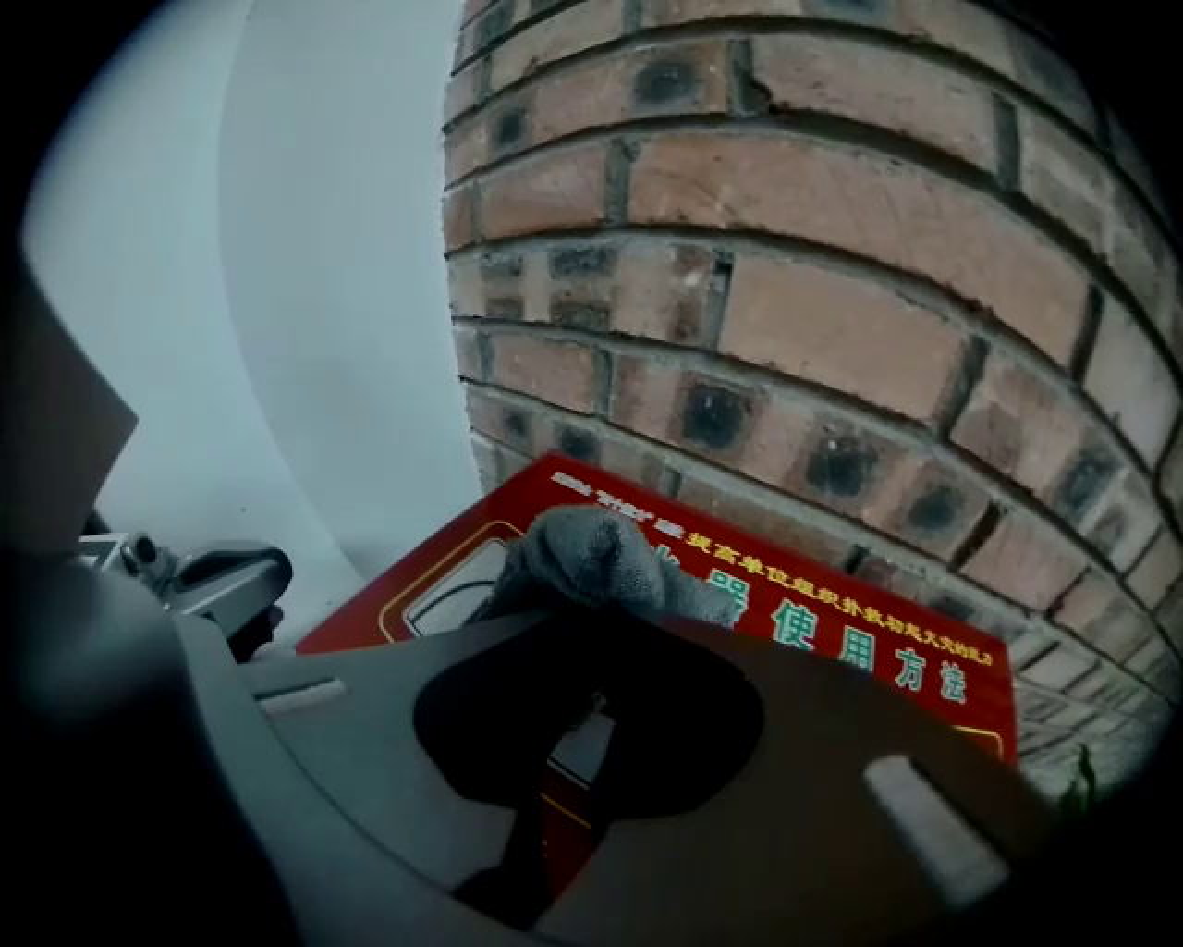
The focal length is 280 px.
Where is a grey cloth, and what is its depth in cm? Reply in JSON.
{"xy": [583, 557], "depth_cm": 10.1}
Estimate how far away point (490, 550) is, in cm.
13.5
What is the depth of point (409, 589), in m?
0.11
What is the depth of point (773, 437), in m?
0.13
